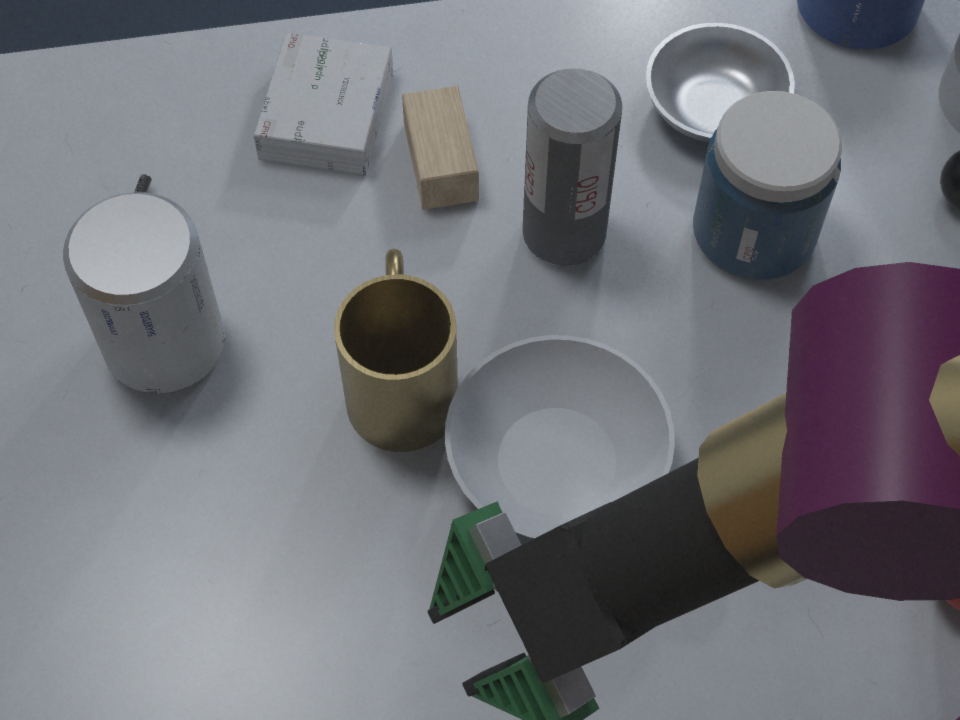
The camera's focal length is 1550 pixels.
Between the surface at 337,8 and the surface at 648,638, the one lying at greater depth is the surface at 337,8.
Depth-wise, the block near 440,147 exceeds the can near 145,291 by 14.2 centimetres.
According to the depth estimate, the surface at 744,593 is 86.3 centimetres from the camera.
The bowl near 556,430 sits 90.9 centimetres from the camera.
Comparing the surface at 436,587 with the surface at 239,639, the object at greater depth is the surface at 239,639.
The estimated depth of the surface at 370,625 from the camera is 85.4 centimetres.
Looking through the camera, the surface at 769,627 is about 85.4 centimetres away.
